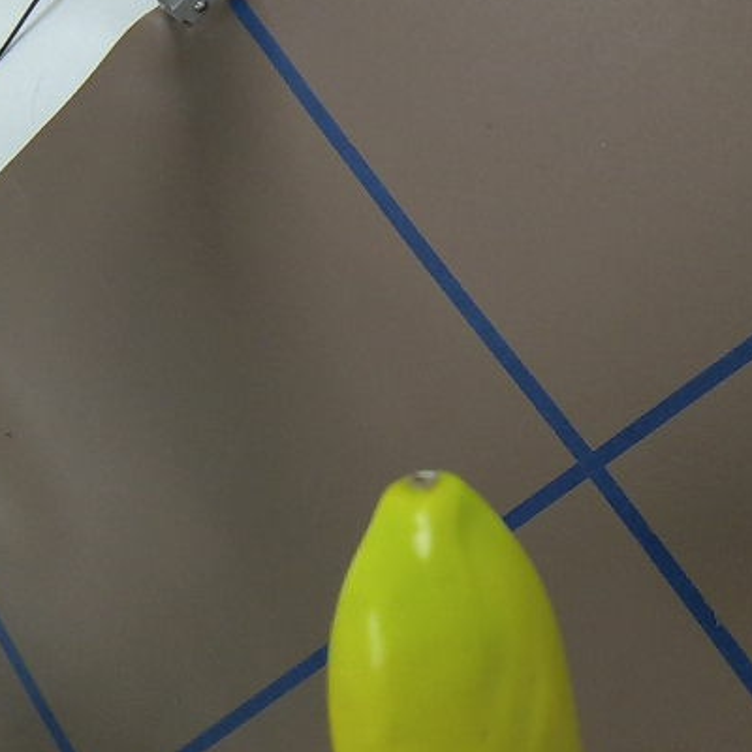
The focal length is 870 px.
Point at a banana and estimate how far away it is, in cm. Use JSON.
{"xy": [452, 705], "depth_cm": 12.1}
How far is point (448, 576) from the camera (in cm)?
12.6
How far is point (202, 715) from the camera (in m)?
0.553
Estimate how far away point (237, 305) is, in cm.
54.7
